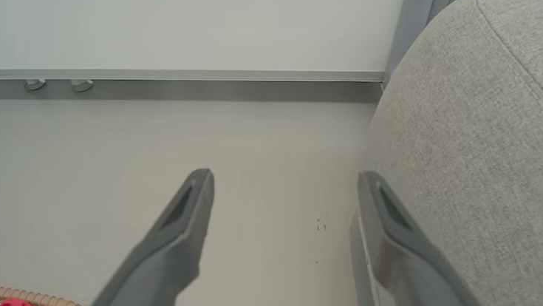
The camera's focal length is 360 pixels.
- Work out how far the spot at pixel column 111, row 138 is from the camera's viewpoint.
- I'd say 60.1 cm.
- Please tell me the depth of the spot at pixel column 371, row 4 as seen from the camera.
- Close to 51.4 cm.
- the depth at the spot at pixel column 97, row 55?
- It's 58.1 cm away.
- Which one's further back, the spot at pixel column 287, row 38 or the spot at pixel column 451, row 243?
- The spot at pixel column 287, row 38 lies farther out.
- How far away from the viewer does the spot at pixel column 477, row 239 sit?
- 16.9 cm, roughly.
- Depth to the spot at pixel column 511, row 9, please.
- About 21.7 cm from the camera.
